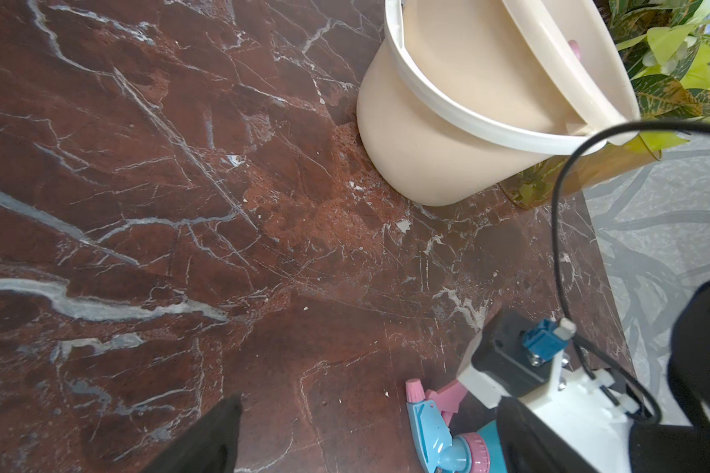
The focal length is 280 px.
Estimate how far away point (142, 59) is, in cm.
21.0
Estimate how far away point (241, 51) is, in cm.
25.9
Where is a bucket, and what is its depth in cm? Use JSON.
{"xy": [482, 97], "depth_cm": 19.5}
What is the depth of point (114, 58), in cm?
19.9
